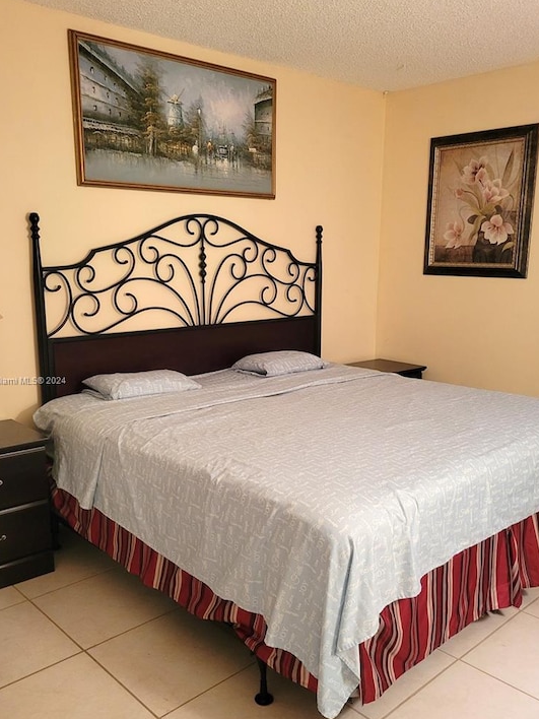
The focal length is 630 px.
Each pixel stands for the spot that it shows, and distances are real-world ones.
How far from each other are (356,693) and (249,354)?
2.25 meters

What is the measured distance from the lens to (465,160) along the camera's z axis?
394 centimetres

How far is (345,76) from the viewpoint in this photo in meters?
3.90

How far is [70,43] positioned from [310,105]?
1545 millimetres

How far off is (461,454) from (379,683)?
77 centimetres

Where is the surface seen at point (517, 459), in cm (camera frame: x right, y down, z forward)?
(86, 35, 218)

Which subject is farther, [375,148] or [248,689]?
[375,148]

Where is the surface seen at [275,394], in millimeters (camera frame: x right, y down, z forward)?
(29, 169, 3018)

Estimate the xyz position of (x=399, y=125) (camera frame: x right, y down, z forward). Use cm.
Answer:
(87, -156, 427)

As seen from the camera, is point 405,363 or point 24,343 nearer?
point 24,343

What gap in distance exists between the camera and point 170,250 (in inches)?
133

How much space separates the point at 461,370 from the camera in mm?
4112

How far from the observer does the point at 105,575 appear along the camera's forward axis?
259 cm

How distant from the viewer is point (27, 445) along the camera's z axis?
2487 mm

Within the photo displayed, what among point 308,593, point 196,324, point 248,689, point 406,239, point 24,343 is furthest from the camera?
point 406,239

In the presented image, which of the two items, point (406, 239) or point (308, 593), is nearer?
point (308, 593)

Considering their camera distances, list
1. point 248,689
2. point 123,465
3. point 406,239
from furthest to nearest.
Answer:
point 406,239 > point 123,465 > point 248,689

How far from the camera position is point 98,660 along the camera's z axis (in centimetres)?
204

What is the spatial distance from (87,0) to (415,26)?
1.51m

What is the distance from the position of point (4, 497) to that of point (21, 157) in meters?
1.48

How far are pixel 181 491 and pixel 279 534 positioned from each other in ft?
1.53

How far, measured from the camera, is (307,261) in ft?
13.3

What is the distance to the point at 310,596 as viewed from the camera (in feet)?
5.26
